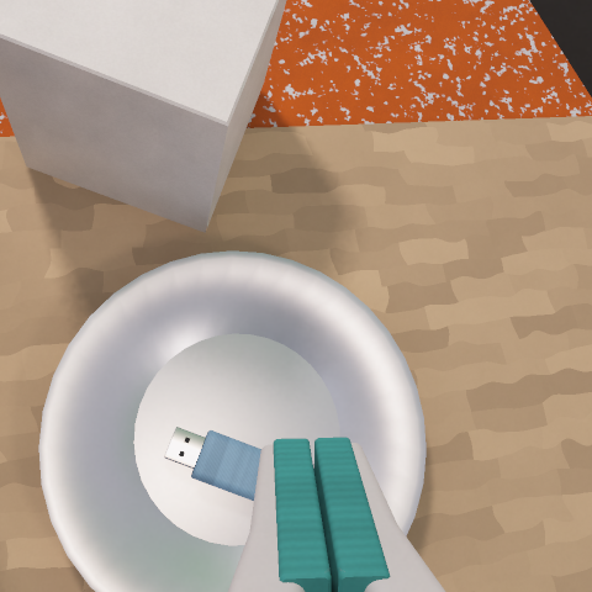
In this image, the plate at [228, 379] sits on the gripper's left.
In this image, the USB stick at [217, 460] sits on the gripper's left.
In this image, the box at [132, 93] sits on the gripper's left.
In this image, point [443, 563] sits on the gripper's right.
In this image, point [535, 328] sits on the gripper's right.
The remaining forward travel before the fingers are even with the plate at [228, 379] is 11.6cm.
